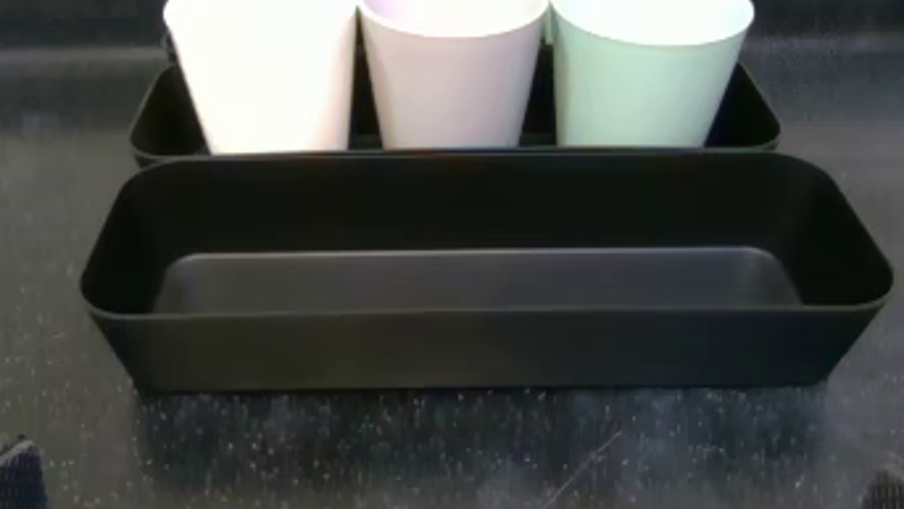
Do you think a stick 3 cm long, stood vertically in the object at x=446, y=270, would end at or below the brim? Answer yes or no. Yes.
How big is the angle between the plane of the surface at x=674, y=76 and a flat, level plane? 81 degrees.
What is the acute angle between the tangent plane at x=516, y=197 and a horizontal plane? 88 degrees.
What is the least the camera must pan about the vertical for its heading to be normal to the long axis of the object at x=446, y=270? 2 degrees.
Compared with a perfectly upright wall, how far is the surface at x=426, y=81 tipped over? 7 degrees.
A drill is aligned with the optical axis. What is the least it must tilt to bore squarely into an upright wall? 40 degrees.
